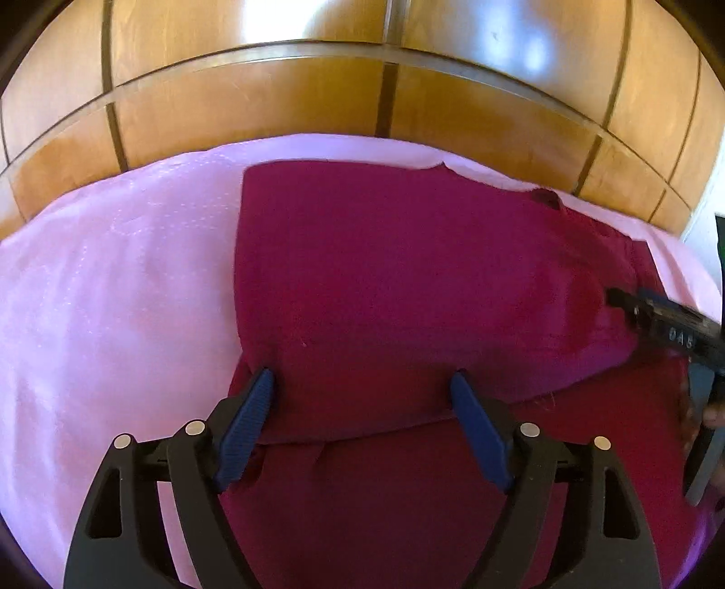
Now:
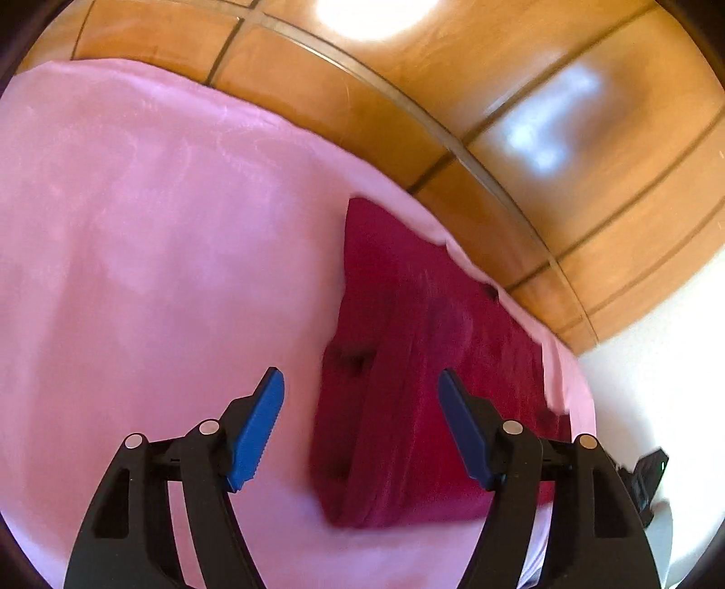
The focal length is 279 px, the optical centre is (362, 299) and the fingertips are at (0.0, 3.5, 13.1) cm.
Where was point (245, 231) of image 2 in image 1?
[124, 301]
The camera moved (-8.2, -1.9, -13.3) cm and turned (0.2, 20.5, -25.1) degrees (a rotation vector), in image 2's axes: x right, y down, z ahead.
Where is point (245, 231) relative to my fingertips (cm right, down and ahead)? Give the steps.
Same point in image 1: (124, 301)
Lens distortion: too large to triangulate
Depth by eye ≈ 20.3 cm
Right of the camera ≈ -9.3 cm
Down from the camera ≈ -5.5 cm
From the fingertips = (right, down, depth) − fingertips = (-9.3, -5.5, 20.3) − (0.0, 3.5, 13.1) = (-9.3, -9.0, 7.2) cm
Between the fingers? no
